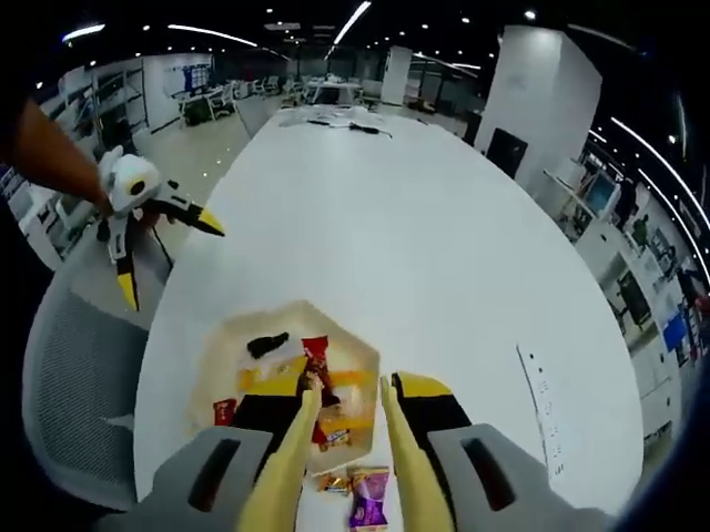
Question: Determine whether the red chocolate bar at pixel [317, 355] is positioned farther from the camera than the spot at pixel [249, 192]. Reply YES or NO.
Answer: NO

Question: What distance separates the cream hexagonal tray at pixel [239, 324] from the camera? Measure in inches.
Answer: about 10.2 inches

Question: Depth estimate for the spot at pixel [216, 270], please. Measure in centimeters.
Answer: about 33.9 centimeters

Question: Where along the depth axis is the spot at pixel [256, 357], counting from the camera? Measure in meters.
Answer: about 0.240 meters

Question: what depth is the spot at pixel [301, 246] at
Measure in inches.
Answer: about 15.7 inches

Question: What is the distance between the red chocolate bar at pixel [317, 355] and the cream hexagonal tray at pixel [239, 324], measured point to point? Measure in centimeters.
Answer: about 10.4 centimeters

